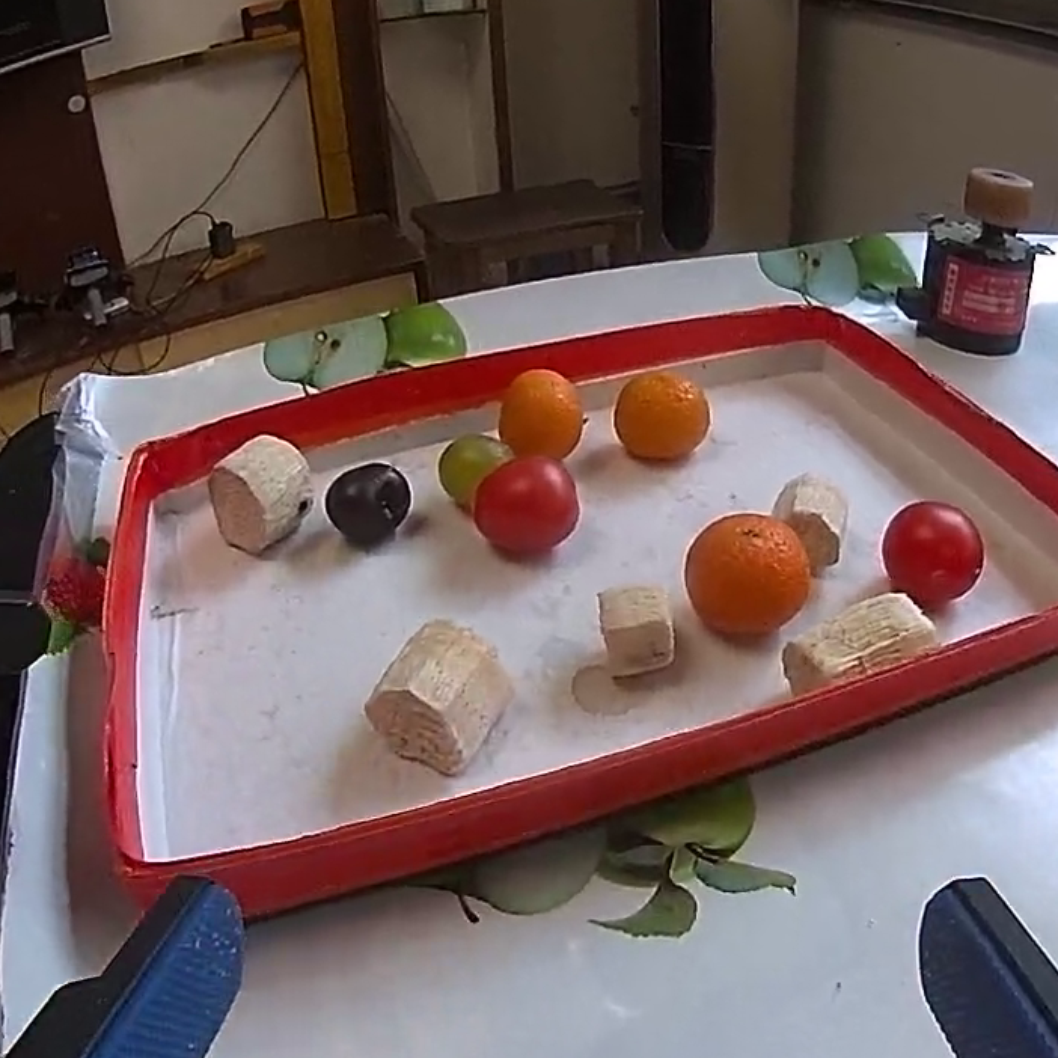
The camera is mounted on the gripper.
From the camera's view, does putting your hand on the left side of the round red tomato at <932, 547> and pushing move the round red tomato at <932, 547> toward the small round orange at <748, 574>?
No.
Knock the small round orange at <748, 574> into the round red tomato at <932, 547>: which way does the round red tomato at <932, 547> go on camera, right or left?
Right.
